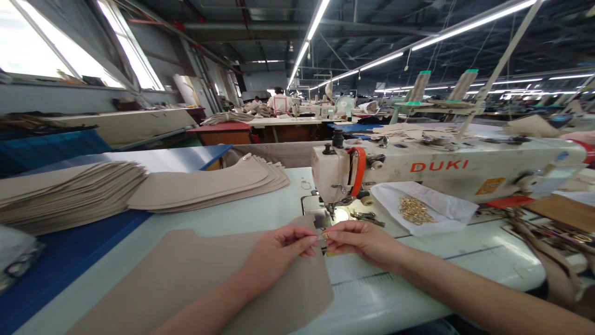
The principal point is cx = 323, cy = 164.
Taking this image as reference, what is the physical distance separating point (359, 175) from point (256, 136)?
69.55 inches

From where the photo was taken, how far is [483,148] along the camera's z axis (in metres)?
0.26

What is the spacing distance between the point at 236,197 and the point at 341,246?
31.4 centimetres

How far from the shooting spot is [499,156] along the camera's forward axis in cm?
26.0

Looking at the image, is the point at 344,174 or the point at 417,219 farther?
the point at 417,219

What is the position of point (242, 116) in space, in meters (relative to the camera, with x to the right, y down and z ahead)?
(-1.153, -0.908, 2.128)

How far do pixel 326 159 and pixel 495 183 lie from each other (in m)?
0.36

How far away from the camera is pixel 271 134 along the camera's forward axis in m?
2.12

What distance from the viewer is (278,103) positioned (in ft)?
9.04

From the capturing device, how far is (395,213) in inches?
14.01

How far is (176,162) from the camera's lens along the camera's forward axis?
140.89 inches

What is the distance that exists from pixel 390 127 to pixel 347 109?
150.2 centimetres

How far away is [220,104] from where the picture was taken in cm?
595.1

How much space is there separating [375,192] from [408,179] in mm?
197

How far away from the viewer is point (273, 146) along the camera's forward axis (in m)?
1.02

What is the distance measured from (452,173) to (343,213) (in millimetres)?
240

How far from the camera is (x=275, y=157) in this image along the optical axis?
1078 mm

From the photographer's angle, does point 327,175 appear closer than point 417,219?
Yes

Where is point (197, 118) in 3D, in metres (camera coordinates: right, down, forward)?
(-3.052, -1.506, 3.620)

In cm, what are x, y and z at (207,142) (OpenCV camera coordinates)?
(-125.2, -32.7, 161.9)
